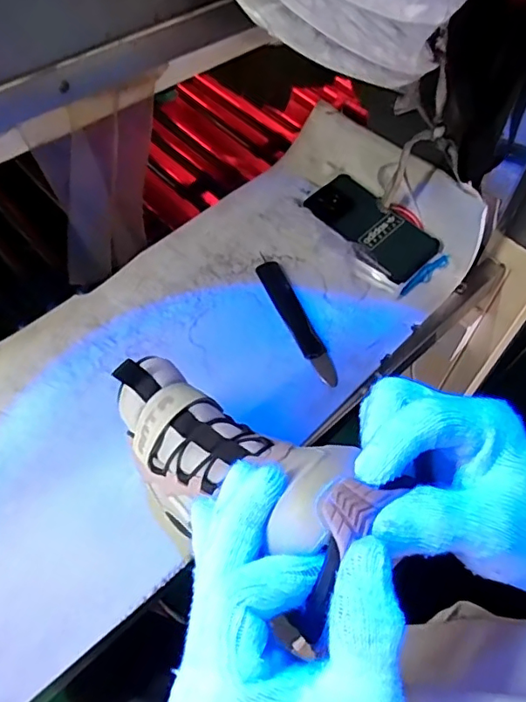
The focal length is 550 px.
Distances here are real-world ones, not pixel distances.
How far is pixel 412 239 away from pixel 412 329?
11.5 centimetres

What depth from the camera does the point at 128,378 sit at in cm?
37.9

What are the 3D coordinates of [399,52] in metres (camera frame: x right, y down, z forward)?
(0.108, -0.236, 0.415)

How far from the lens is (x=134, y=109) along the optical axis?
0.513 metres

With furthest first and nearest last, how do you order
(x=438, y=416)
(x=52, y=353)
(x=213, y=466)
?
(x=52, y=353) > (x=213, y=466) > (x=438, y=416)

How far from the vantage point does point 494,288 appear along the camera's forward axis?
0.691 m

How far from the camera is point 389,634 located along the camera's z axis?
22.5cm

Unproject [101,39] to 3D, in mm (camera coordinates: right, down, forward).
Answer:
(-134, -260, 452)

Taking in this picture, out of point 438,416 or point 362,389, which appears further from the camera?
point 362,389

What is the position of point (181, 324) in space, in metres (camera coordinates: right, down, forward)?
(-0.090, -0.030, 0.610)

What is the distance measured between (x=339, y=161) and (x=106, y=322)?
0.363m

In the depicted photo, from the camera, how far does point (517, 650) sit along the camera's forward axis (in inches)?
12.88

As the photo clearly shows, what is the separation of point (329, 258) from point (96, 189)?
0.262 meters

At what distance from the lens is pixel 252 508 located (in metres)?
0.268

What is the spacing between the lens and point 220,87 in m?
0.851

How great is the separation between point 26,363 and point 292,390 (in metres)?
0.275

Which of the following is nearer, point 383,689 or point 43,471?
point 383,689

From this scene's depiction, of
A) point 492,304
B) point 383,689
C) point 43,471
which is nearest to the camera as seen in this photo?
point 383,689

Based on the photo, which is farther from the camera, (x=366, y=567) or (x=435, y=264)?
(x=435, y=264)

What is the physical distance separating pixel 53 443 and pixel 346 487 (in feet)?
1.212

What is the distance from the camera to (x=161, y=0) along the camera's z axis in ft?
1.522

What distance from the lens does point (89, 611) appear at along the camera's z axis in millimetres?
469

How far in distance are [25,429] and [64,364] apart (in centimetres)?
7.4
